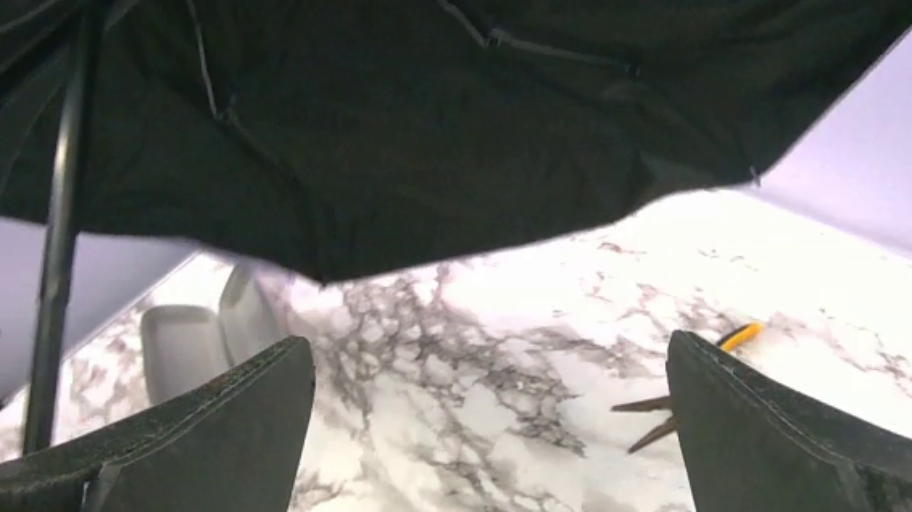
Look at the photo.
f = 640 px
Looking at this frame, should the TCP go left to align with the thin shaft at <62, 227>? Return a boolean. True
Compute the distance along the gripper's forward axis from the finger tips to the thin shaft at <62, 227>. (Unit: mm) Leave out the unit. 70
